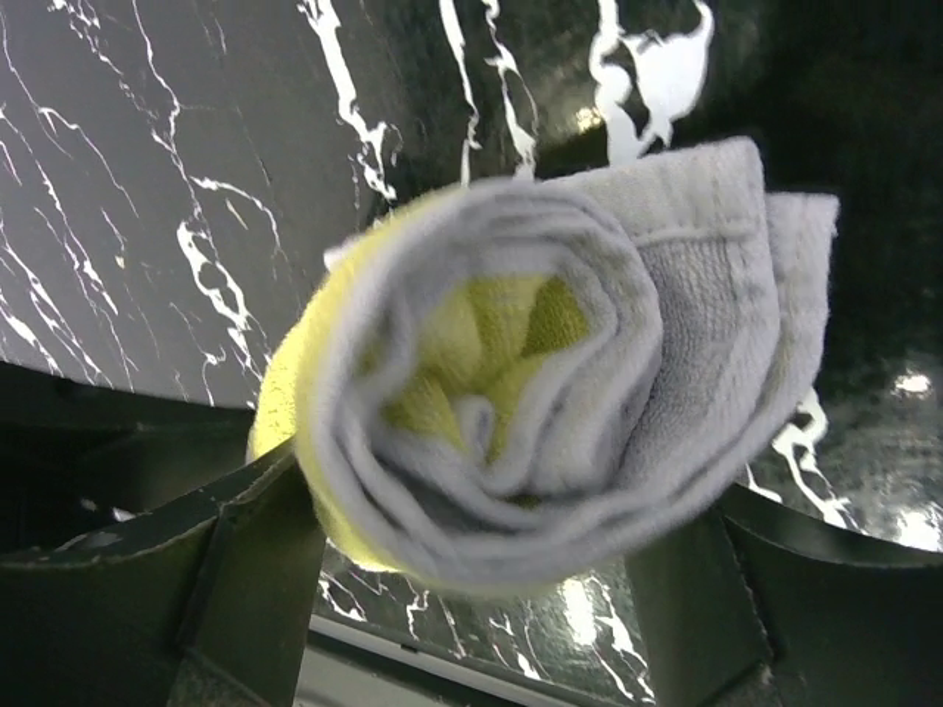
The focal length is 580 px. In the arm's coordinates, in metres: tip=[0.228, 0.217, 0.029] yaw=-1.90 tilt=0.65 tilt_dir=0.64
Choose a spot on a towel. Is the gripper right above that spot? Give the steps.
Towel: pixel (525, 376)
Spot straight below the gripper: (511, 396)
Offset right in the image ≈ 0.026 m
Offset up in the image ≈ 0.038 m
Image right, in the arm's axes = (cos(yaw), sin(yaw)) = (cos(-1.90), sin(-1.90)) = (-0.323, -0.946)
Image up, in the arm's axes = (-sin(yaw), cos(yaw)) = (0.946, -0.323)
Move = offset right · image right + offset up · image up = 0.026 · (-0.323, -0.946) + 0.038 · (0.946, -0.323) = (0.028, -0.037) m
Goal = tip + move = (0.228, 0.217) + (0.028, -0.037) = (0.256, 0.180) m
Length of the move = √(0.028² + (-0.037)²) = 0.046 m
Lined up (within 0.02 m)? 0.046 ≥ 0.02, so no
